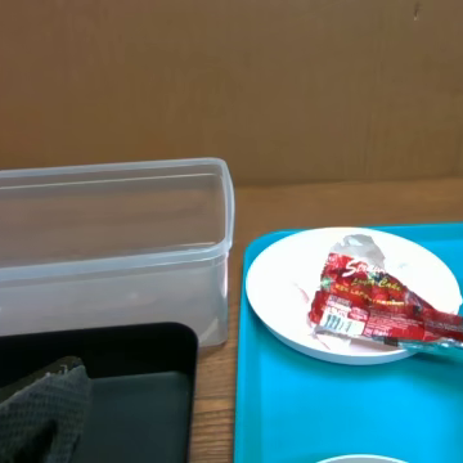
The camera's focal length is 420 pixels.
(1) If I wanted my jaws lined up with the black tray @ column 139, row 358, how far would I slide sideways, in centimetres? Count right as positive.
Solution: -10.9
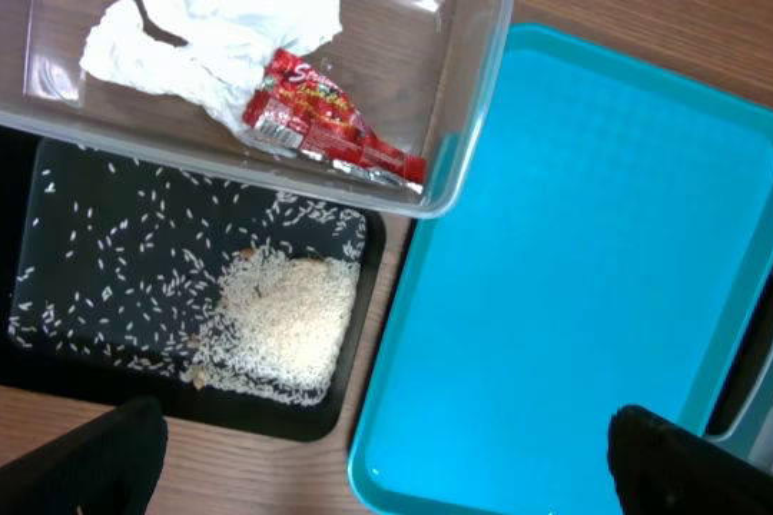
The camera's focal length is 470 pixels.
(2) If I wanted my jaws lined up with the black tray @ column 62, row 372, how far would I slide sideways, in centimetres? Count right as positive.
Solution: -25.1
